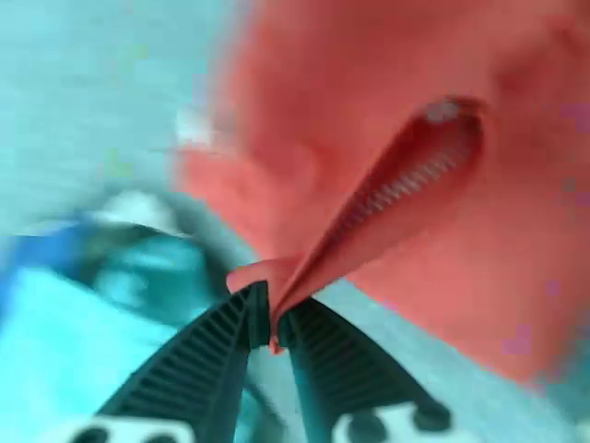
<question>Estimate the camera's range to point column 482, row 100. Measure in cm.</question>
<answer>17.0 cm</answer>
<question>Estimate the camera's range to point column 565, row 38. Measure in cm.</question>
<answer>16.5 cm</answer>
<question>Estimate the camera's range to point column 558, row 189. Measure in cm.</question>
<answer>17.4 cm</answer>
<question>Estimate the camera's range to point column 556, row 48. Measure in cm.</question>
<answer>16.6 cm</answer>
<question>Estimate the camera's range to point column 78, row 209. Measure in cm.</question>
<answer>26.7 cm</answer>
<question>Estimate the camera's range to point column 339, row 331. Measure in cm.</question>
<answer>10.5 cm</answer>
